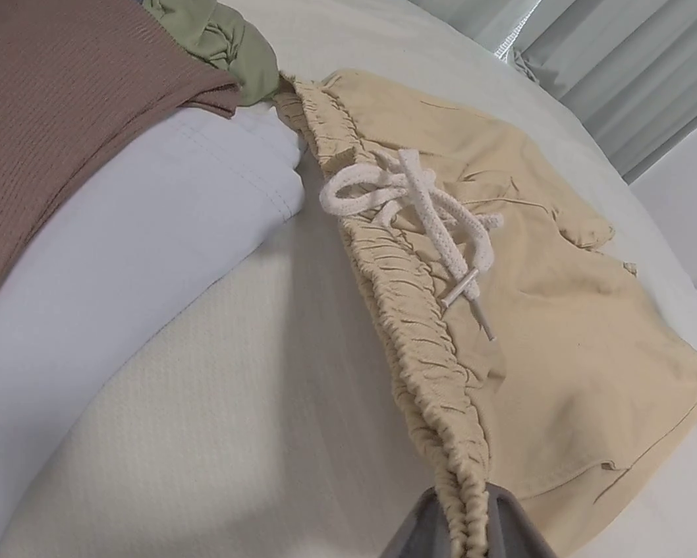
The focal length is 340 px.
**Estimate the true distance between the surface at (x=228, y=425) and the surface at (x=596, y=12).**
1645 mm

**So how far away from us is the surface at (x=317, y=445) in this picture?**
130 mm

**Hey, which is nearer the camera, the surface at (x=576, y=182) or the surface at (x=596, y=12)?**
the surface at (x=576, y=182)

**distance the surface at (x=582, y=159) and the surface at (x=690, y=88)**
1389 mm

**distance camera the surface at (x=582, y=159)**
709 mm

**Tell me the distance from the viewpoint to the surface at (x=690, y=88).**
1068 mm

